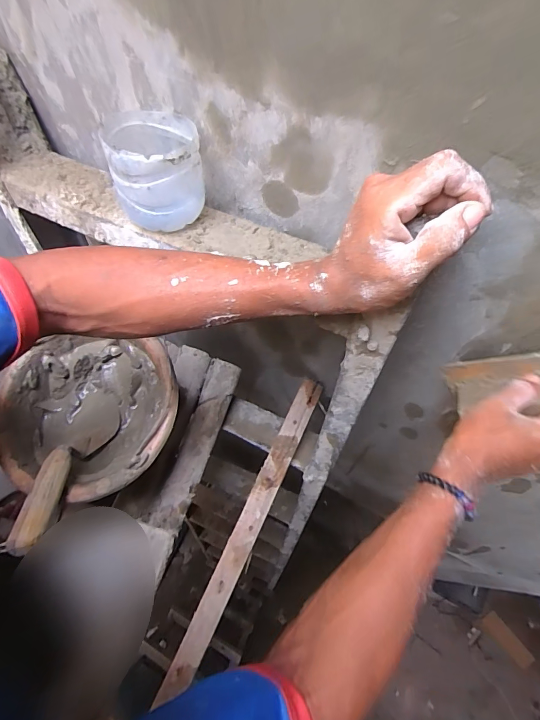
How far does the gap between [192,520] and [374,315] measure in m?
1.799

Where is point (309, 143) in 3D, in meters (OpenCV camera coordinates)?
(0.034, -0.185, 0.328)

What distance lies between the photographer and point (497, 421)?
0.340m

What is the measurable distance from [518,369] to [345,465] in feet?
2.634

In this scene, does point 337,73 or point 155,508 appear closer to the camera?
point 337,73

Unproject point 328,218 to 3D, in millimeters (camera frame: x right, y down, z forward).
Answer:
(58, -142, 383)

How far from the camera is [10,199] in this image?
0.467 m

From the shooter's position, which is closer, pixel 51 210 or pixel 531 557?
pixel 51 210

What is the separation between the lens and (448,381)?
1.406 ft

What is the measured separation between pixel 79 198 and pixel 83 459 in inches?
14.13

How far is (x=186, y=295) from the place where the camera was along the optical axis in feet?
0.978

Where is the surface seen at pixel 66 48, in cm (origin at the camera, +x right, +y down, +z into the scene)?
(-19.6, -29.9, 36.7)

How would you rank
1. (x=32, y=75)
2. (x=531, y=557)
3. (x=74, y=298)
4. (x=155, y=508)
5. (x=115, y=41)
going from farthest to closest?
1. (x=531, y=557)
2. (x=155, y=508)
3. (x=32, y=75)
4. (x=115, y=41)
5. (x=74, y=298)

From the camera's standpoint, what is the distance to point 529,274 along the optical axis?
0.327m

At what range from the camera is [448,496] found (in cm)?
33.0

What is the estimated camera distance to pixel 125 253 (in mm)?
308

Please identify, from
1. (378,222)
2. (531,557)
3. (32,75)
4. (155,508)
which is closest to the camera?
(378,222)

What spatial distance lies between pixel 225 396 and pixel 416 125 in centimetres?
50.8

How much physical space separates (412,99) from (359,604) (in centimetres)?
37.7

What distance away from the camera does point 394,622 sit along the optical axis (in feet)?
0.955

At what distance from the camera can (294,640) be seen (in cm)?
31.0

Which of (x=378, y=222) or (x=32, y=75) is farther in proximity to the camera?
(x=32, y=75)

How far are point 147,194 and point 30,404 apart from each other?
1.279ft
